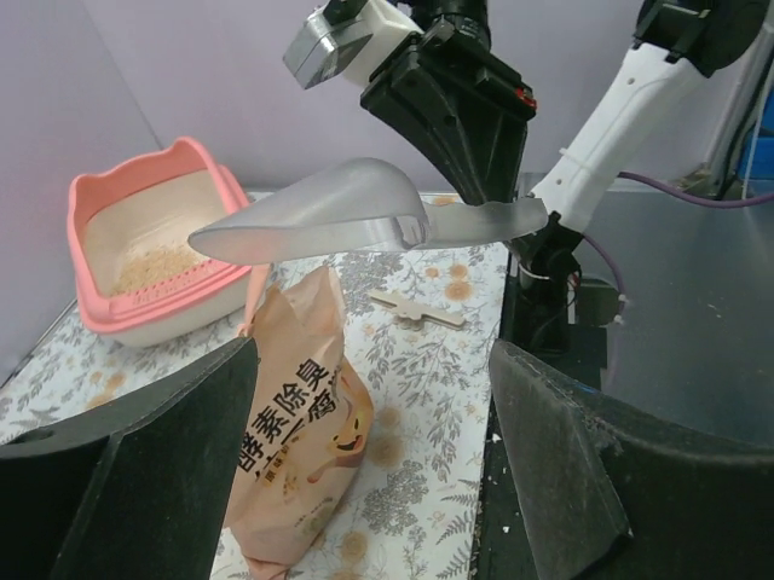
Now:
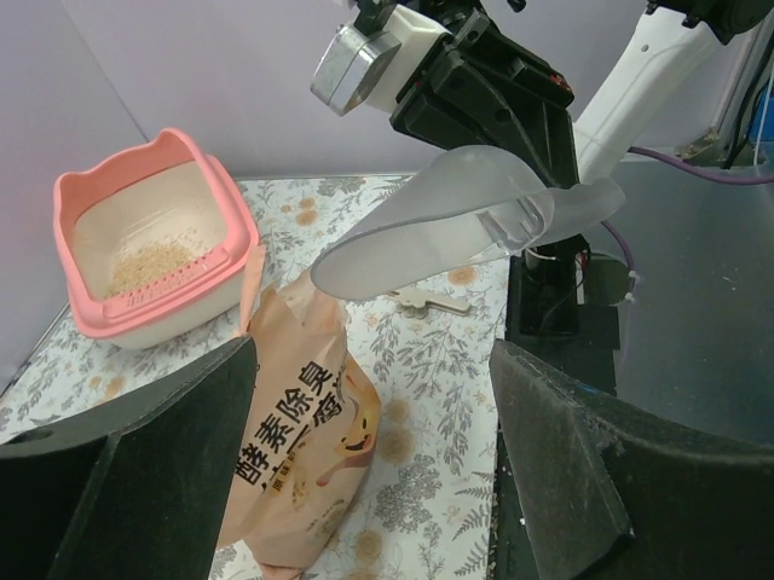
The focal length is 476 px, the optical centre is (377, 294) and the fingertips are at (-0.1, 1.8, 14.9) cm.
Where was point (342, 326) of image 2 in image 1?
[341, 329]
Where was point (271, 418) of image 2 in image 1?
[268, 410]
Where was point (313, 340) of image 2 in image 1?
[313, 339]
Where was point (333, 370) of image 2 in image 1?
[329, 368]
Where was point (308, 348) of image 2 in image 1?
[308, 346]
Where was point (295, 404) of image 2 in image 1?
[292, 398]
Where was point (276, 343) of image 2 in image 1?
[277, 339]
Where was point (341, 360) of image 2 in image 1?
[338, 360]
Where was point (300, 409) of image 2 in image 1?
[296, 403]
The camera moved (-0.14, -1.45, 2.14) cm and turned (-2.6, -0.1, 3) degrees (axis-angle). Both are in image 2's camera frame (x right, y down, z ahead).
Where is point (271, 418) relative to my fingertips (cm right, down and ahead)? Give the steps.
Same point in image 1: (268, 410)
Lens distortion: small
Without the rotation = (268, 410) rotated by (2.6, 0.1, -3) degrees = (276, 393)
Disparity in y = 393 - 418 = -25 px
Pixels from centre = 393 - 294 = 99 px
Depth = (focal length * move down - pixels from centre * move ahead) / disparity = (476 * (-1.45) - 99 * 2.14) / (-25) = (-690.2 - 211.86) / (-25) = -902.06 / (-25) = 36.1 cm
Right of the camera = (x - centre x) * depth / focal length = (271 - 377) * 36.1 / 476 = -8.0 cm
Down from the camera = (y - centre y) * depth / focal length = (418 - 294) * 36.1 / 476 = 9.4 cm
From the fingertips = (right, down, depth) - fingertips = (-8.0, 9.4, 36.1) - (-0.1, 1.8, 14.9) = (-7.9, 7.6, 21.2) cm
Between the fingers? no
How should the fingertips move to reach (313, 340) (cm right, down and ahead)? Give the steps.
Same point in image 1: (313, 339)
Lens distortion: small
Without the rotation = (313, 339) rotated by (2.6, 0.1, -3) degrees = (316, 321)
Disparity in y = 321 - 340 = -19 px
Pixels from centre = 321 - 294 = 27 px
Depth = (focal length * move down - pixels from centre * move ahead) / disparity = (476 * (-1.45) - 27 * 2.14) / (-19) = (-690.2 - 57.78) / (-19) = -747.98 / (-19) = 39.4 cm
Right of the camera = (x - centre x) * depth / focal length = (313 - 377) * 39.4 / 476 = -5.3 cm
Down from the camera = (y - centre y) * depth / focal length = (340 - 294) * 39.4 / 476 = 3.8 cm
From the fingertips = (right, down, depth) - fingertips = (-5.3, 3.8, 39.4) - (-0.1, 1.8, 14.9) = (-5.2, 2.0, 24.5) cm
Between the fingers? no
